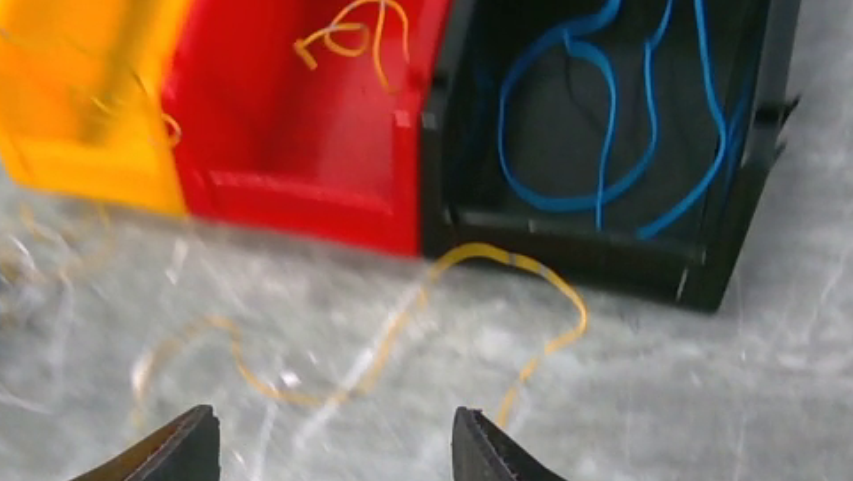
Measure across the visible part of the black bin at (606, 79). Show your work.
Actual size: about 12.1 cm
Opposite edges: (442, 46), (786, 117)
Apparent size = sqrt((786 - 442)^2 + (117 - 46)^2) = 351 px
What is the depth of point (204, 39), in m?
0.314
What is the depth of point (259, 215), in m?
0.327
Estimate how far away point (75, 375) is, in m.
0.384
